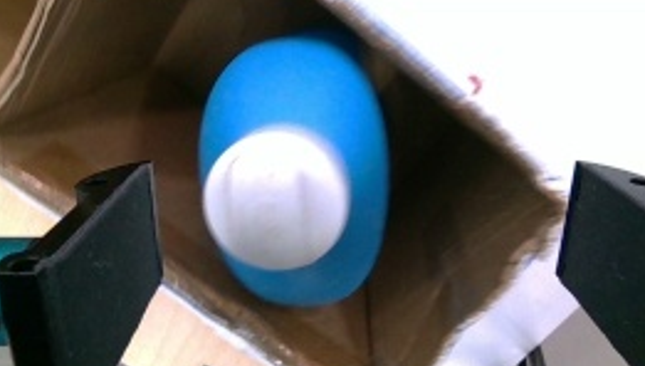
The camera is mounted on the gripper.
- pixel (438,322) depth from viewpoint: 16.8 centimeters
- 3D dist pixel (426,228) to pixel (438,322): 6.7 centimeters
- pixel (544,119) ↔ pixel (369,184) distance: 19.7 centimeters
- camera proximity pixel (589,63) vs pixel (339,90): pixel (339,90)
- farther from lens, pixel (544,119) or pixel (369,184): pixel (544,119)
